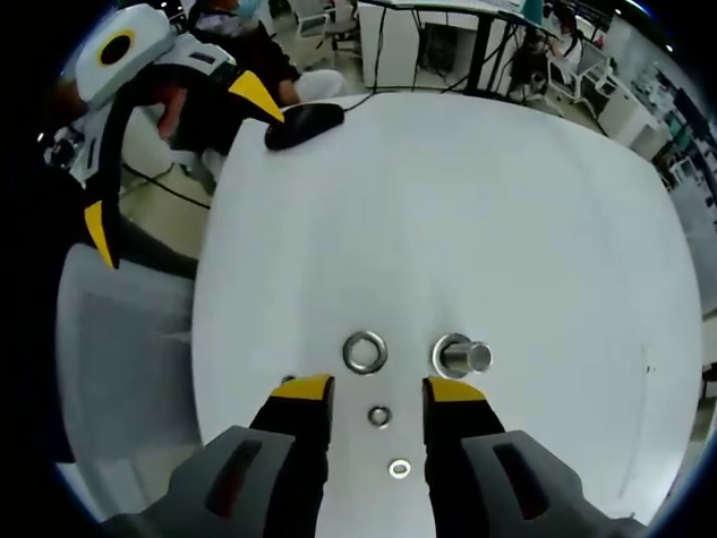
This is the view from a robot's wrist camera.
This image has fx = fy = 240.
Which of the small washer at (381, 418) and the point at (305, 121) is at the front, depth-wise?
small washer at (381, 418)
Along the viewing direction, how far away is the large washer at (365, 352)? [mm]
182
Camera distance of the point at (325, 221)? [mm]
225
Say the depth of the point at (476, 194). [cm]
22.2
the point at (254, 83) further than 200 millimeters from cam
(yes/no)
No.
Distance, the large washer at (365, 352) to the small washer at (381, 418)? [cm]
5.6
